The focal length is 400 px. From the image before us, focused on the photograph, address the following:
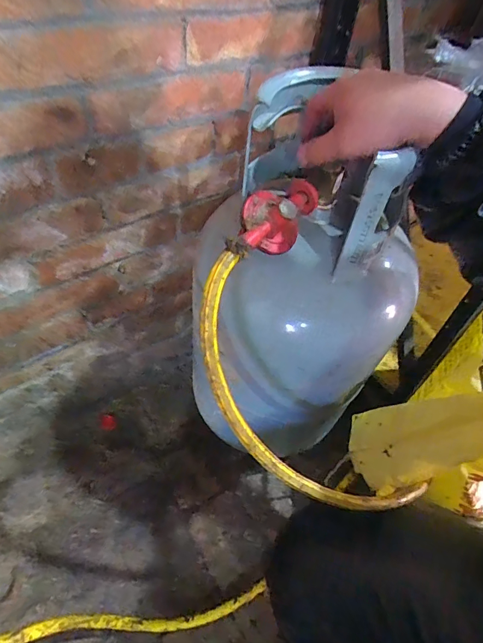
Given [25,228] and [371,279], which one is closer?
[371,279]

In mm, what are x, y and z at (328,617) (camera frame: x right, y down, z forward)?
(103, 349, 471)

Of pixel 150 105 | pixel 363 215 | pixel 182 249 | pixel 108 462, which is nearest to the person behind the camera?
pixel 363 215

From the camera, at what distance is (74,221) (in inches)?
22.15

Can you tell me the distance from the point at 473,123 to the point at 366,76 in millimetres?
111

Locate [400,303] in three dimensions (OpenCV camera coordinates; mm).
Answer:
(208, -23, 521)

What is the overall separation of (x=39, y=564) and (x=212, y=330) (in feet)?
2.090

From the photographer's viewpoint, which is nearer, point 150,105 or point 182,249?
point 150,105

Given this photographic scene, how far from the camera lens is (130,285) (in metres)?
0.702

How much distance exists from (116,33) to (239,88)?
0.196 meters

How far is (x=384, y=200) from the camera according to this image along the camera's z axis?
371 millimetres

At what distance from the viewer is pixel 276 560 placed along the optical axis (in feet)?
1.671

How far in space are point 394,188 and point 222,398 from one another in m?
0.250

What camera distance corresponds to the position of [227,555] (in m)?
0.732

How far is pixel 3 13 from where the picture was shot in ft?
1.247

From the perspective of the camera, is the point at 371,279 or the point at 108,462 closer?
the point at 371,279

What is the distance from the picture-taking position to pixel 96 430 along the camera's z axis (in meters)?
0.861

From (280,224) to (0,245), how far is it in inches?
14.48

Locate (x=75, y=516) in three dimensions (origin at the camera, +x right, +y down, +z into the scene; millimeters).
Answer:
(-315, 372, 758)

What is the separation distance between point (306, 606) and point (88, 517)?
0.465m

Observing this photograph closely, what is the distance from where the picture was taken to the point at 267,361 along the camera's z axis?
0.512 m

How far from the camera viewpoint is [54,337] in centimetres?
66.6

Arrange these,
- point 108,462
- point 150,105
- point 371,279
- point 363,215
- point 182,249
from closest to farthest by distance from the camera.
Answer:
point 363,215
point 371,279
point 150,105
point 182,249
point 108,462
